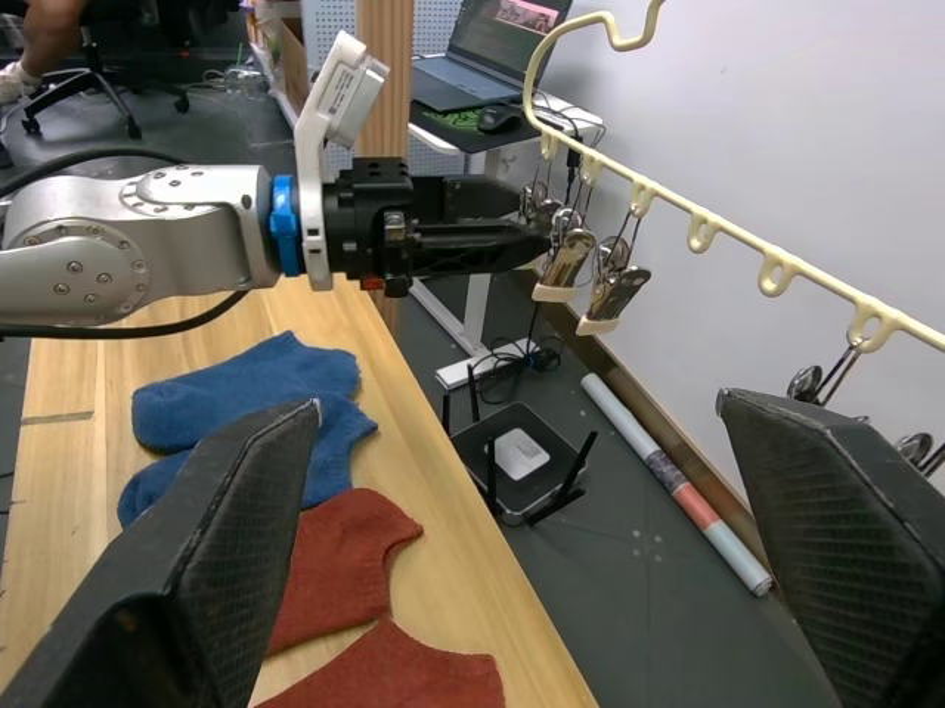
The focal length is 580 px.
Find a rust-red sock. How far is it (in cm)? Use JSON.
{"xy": [349, 539], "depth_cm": 38.3}
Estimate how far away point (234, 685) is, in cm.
6.9
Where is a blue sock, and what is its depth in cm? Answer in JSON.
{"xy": [174, 412], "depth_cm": 42.9}
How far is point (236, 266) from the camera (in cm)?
28.5
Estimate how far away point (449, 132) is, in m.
1.08
